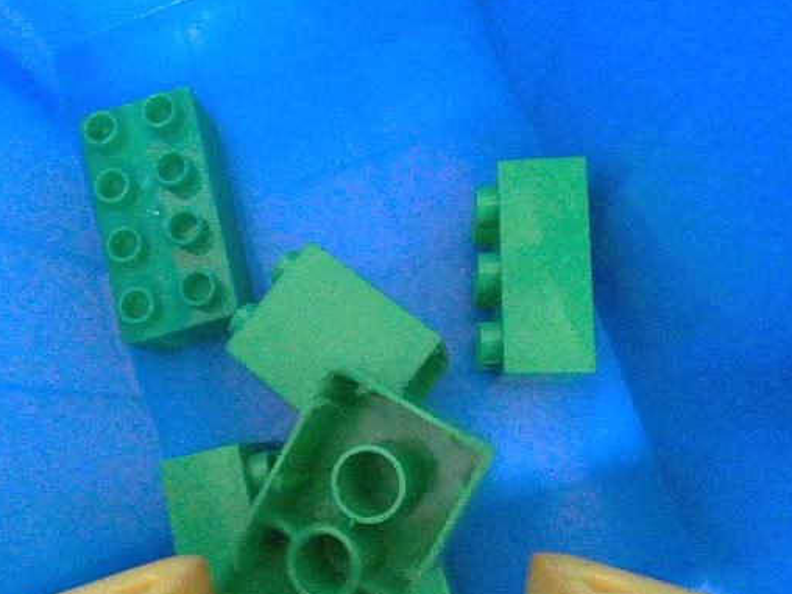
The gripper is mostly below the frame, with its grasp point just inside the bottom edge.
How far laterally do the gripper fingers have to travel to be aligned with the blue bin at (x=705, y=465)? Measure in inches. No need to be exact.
Something like 3in to the right.
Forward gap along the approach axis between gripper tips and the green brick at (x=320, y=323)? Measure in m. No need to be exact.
0.06m along the approach axis.
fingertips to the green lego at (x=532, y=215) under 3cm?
Nope.
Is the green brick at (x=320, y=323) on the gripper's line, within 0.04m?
Yep.
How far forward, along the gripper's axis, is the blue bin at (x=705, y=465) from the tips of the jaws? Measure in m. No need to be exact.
That'd be 0.04m.
